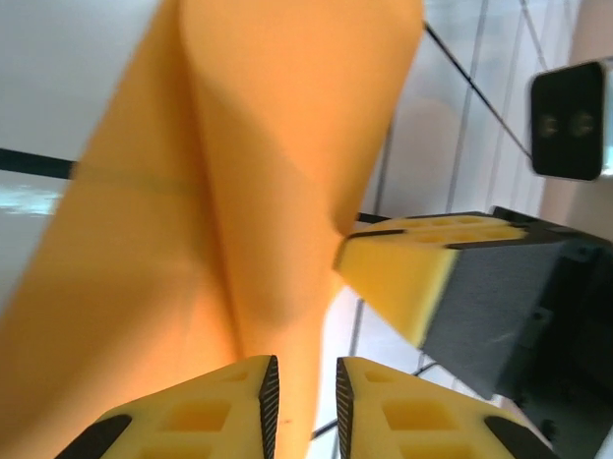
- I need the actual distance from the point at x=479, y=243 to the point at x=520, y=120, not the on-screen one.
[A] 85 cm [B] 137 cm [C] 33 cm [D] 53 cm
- C
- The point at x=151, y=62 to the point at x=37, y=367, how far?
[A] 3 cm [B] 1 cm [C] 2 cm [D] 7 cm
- D
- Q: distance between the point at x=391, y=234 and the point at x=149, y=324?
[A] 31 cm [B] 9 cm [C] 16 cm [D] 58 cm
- B
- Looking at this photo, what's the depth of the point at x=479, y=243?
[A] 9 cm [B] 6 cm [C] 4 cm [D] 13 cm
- D
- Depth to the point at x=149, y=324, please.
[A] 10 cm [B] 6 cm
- A
